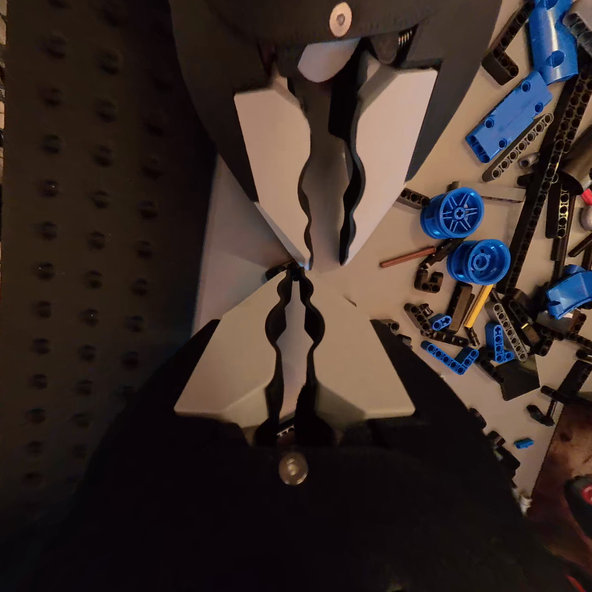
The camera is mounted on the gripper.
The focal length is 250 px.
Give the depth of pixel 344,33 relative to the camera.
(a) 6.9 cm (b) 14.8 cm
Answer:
a
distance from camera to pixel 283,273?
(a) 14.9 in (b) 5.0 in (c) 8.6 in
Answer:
b
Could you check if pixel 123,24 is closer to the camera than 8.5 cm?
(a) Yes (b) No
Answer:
b
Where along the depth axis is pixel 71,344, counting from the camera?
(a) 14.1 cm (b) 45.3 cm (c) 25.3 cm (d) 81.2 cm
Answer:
a
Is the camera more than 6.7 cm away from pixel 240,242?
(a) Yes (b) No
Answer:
a
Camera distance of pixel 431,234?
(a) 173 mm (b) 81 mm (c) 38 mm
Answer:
a
